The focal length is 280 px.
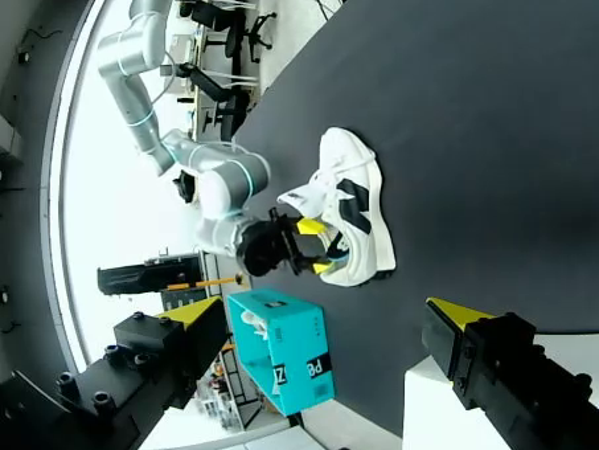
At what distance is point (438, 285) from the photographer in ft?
1.252

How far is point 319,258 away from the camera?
477 mm

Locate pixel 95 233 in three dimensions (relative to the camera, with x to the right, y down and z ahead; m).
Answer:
(-2.477, 0.172, 2.733)

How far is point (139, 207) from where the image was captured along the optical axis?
2.989m

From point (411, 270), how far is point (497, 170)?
214mm

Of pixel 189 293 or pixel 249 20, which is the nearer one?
pixel 189 293

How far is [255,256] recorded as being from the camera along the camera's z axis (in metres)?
0.482

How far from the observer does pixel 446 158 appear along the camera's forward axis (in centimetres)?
34.7

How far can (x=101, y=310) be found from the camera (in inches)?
105.91

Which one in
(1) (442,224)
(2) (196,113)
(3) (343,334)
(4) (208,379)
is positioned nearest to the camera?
(1) (442,224)

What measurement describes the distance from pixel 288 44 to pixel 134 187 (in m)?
2.407

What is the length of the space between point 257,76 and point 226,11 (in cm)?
92.7

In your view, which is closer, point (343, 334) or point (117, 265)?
point (343, 334)

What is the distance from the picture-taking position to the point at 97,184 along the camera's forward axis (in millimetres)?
2756

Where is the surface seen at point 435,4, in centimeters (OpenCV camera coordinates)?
(20.7, -34.2, 29.6)

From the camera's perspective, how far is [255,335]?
3.281ft

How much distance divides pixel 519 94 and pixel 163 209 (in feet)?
11.383

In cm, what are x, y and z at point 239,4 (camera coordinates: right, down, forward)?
(-95.9, -313.7, 305.8)

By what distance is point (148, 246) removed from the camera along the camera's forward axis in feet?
9.919

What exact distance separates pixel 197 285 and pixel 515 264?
2715mm

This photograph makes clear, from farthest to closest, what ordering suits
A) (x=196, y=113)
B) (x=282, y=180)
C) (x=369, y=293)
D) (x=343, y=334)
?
1. (x=196, y=113)
2. (x=282, y=180)
3. (x=343, y=334)
4. (x=369, y=293)

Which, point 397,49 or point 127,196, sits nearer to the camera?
point 397,49

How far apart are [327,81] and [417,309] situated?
0.510 metres
